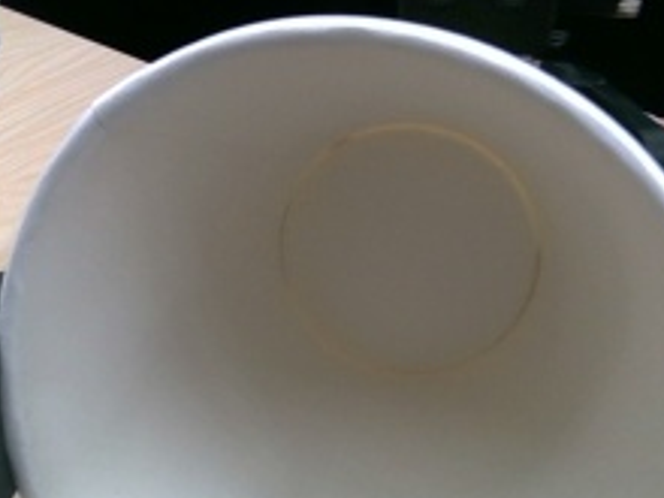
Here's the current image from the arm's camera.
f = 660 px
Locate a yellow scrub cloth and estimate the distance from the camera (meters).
I can't answer that: there isn't a yellow scrub cloth in the photo.
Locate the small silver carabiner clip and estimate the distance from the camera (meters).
There isn't a small silver carabiner clip in this view.
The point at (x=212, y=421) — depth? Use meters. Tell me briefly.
Roughly 0.093 m.
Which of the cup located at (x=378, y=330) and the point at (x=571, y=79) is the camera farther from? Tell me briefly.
The point at (x=571, y=79) is deeper.
